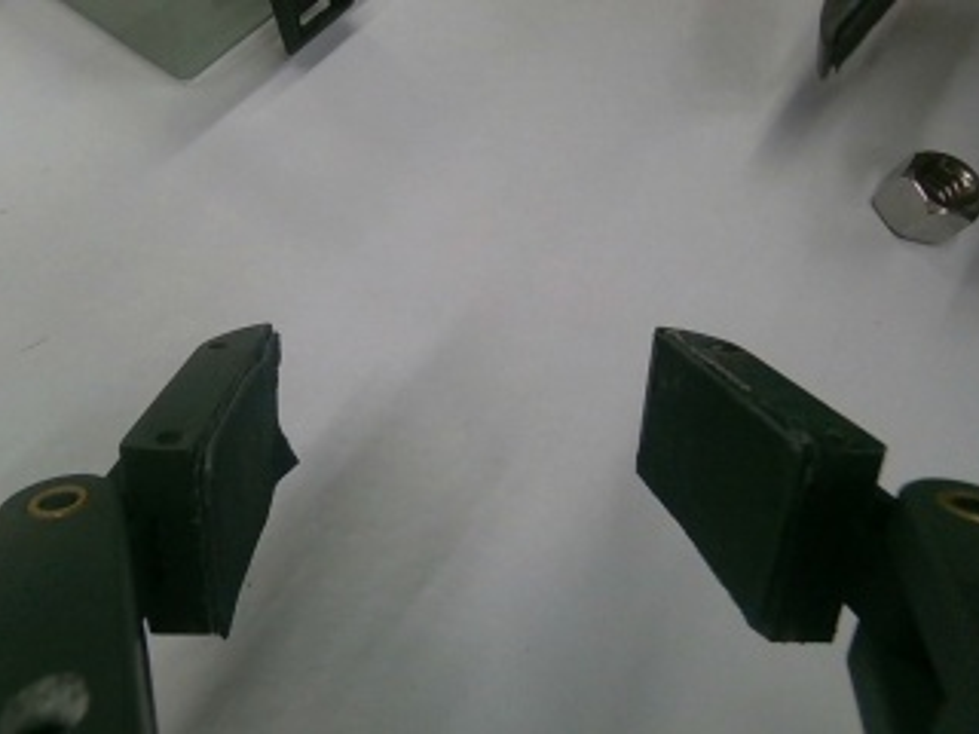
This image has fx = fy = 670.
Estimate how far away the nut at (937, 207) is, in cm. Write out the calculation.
Real size ≈ 2.2 cm
Opposite edges: (905, 164), (956, 232)
Apparent size = sqrt((956 - 905)^2 + (232 - 164)^2) = 85 px
Distance = focal length * real size / apparent size = 670 * 2.2 / 85 = 17.3 cm
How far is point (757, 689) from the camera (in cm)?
12.7
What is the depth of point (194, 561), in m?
0.07
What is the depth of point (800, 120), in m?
0.19
